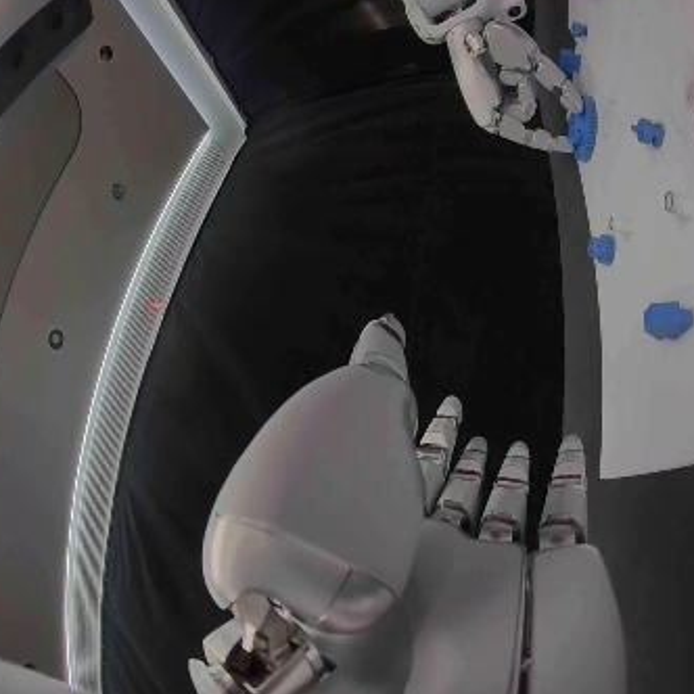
What's the as-the-crow-flies distance from the surface at x=314, y=197 to the surface at x=195, y=243?
A) 1.544 m B) 0.714 m
B) 0.714 m
At what distance from the camera does the surface at x=598, y=95 appear?
A) 0.679 m B) 0.151 m C) 0.320 m
B) 0.151 m
I need to know which is nearer the camera, the surface at x=157, y=584 or the surface at x=195, y=243.
A) the surface at x=157, y=584 B) the surface at x=195, y=243
A) the surface at x=157, y=584
i need the depth for the surface at x=442, y=88
A) 0.888 m B) 1.319 m C) 0.597 m D) 1.959 m
A) 0.888 m
